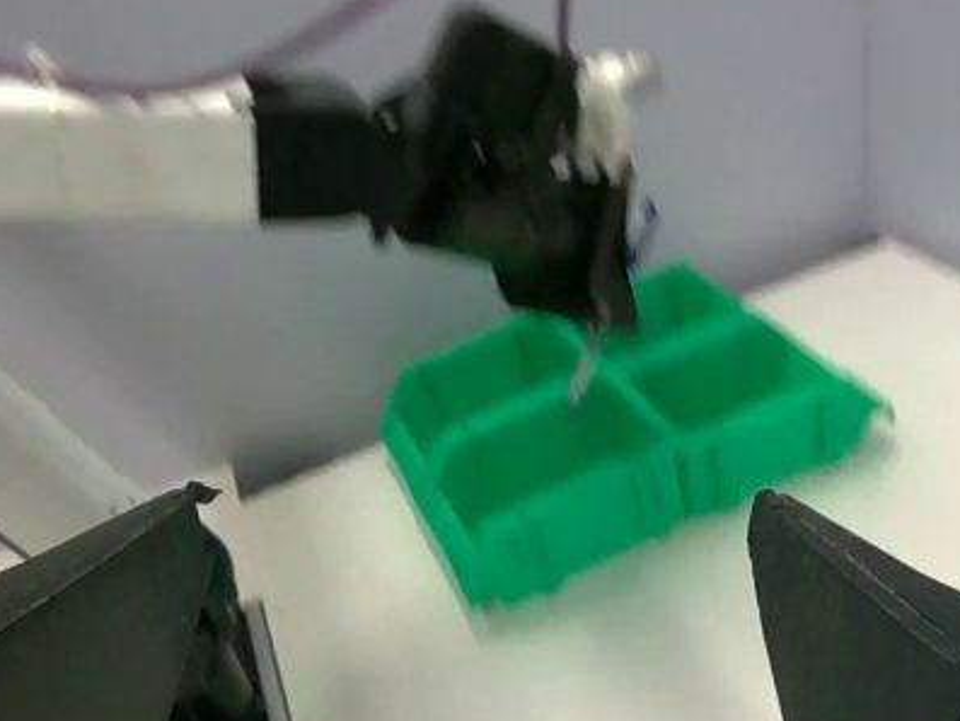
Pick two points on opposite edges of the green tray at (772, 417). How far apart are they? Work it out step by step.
Real size ≈ 32.9 cm
Edges: (420, 507), (789, 337)
Size in the image = √((789 - 420)² + (507 - 337)²) = 406 px
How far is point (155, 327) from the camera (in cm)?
78.8
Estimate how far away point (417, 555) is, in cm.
73.2
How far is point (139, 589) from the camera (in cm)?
12.2
